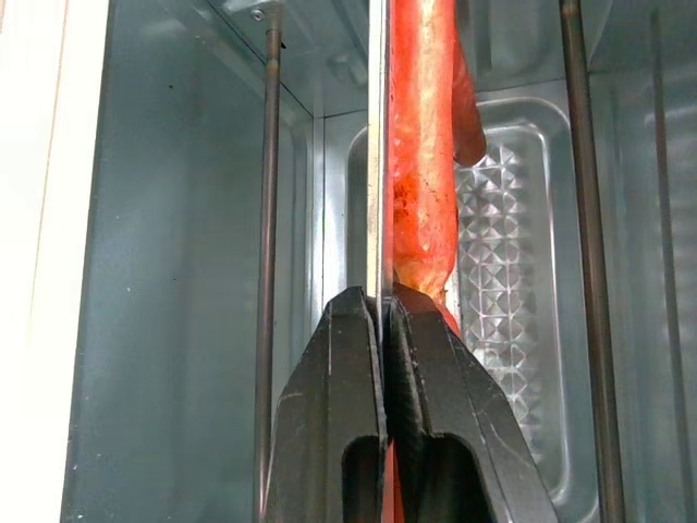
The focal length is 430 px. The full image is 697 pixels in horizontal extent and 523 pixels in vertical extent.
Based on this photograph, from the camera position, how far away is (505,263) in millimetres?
308

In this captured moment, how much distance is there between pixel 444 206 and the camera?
100 millimetres

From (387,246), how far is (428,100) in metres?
0.04

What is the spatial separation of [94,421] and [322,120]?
0.910ft

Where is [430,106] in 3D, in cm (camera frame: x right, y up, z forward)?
(2.1, 3.6, 10.0)

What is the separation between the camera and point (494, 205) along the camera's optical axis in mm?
314

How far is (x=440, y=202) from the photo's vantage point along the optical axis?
0.325ft

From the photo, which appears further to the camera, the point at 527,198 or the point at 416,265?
the point at 527,198

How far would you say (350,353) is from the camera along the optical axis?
0.227 ft

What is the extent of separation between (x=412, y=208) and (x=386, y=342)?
34mm

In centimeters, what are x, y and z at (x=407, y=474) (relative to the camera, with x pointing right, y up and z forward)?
(1.0, -3.2, 6.5)

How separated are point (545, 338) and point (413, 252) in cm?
23.8

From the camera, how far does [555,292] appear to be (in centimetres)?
29.4

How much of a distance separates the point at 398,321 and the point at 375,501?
28 millimetres

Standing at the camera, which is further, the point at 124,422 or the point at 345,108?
the point at 345,108

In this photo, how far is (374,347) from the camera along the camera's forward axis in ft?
0.23

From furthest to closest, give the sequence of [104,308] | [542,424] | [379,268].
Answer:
[542,424] → [104,308] → [379,268]

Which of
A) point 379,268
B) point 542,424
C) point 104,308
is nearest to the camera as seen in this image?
point 379,268

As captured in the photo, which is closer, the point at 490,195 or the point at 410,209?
the point at 410,209

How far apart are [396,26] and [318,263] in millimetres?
258

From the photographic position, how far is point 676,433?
8.06 inches

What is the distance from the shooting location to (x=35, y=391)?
0.453 feet

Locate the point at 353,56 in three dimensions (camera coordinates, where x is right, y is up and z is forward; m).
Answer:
(0.007, 0.130, 0.271)
